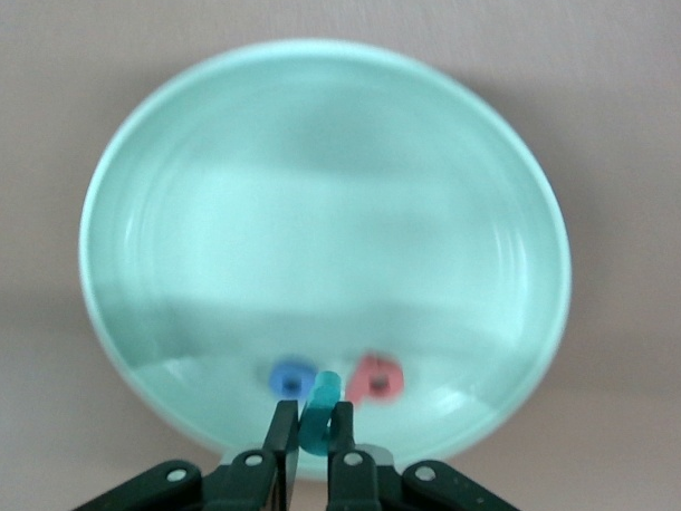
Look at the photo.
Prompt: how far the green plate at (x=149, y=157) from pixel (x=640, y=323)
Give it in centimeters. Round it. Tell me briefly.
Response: Around 22 centimeters, point to point.

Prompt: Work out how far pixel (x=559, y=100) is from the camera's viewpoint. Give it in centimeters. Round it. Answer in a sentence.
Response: The camera is 16 centimeters from pixel (x=559, y=100).

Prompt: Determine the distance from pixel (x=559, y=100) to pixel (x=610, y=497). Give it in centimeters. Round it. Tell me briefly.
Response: Close to 23 centimeters.

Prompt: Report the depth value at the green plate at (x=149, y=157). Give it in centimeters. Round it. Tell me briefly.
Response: Looks like 16 centimeters.

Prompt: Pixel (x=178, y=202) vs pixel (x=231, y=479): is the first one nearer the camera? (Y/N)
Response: N.

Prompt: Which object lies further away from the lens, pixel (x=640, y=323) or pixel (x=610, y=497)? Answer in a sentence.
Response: Pixel (x=610, y=497) is deeper.

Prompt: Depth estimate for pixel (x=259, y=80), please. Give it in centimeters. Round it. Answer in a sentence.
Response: The camera is 15 centimeters from pixel (x=259, y=80).

